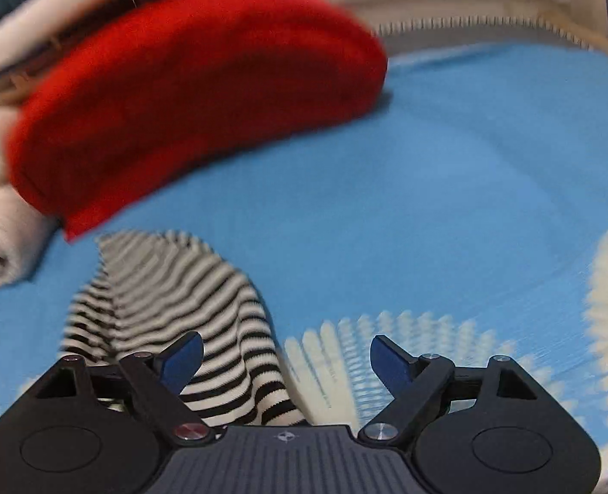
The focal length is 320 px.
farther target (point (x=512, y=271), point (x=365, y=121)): Point (x=365, y=121).
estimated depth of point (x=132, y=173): 40.7 cm.
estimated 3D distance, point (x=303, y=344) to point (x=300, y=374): 2.3 cm.
